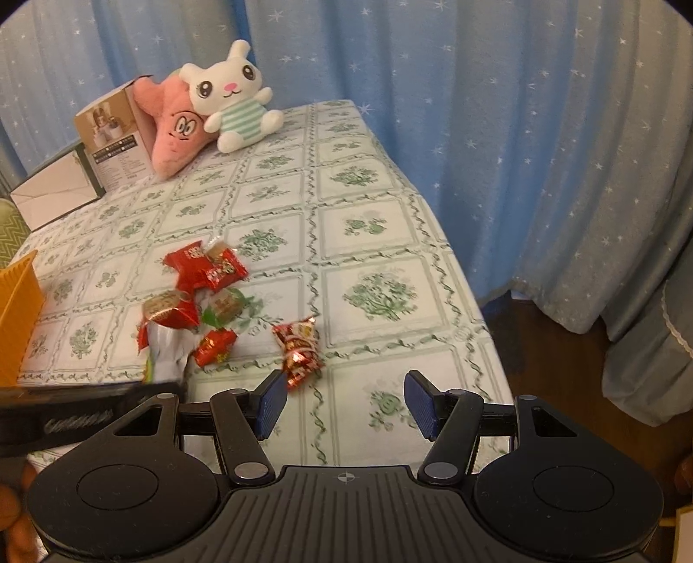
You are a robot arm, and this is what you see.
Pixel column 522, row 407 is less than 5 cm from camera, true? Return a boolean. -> false
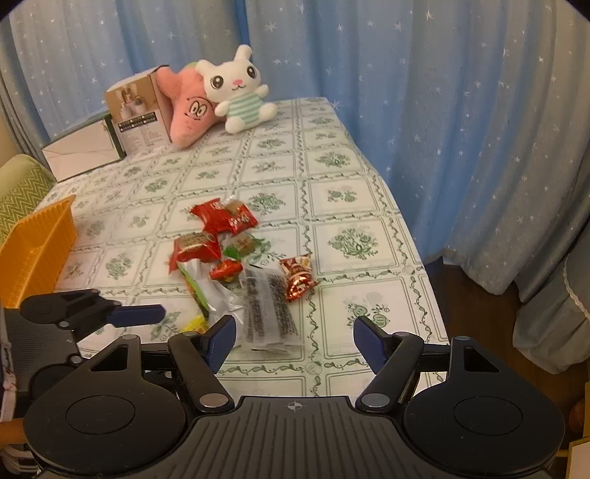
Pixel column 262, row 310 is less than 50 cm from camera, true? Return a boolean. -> true
